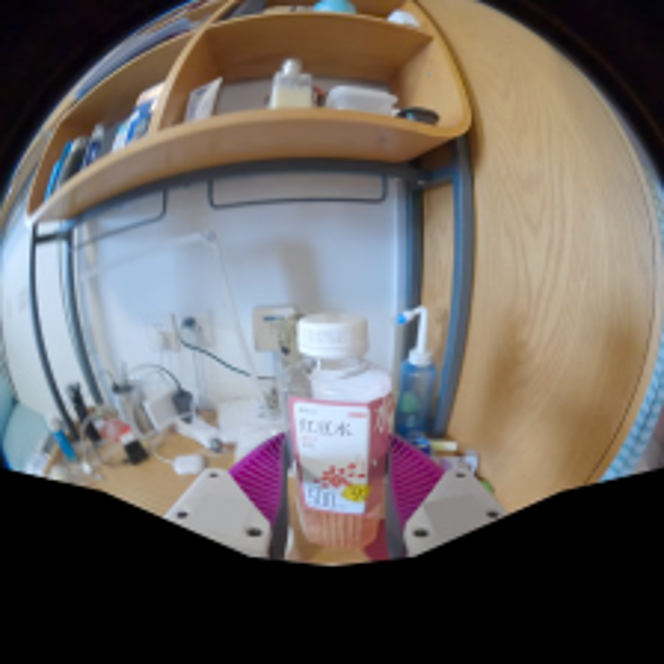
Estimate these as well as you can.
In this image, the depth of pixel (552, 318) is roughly 20.8 cm.
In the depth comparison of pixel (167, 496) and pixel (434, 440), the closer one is pixel (167, 496).
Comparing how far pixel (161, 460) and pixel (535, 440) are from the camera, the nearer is pixel (535, 440).
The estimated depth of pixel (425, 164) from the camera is 36.4 cm.
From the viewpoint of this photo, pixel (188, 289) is 47.9 cm away.
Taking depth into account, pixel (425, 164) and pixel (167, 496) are 72.1 cm apart.
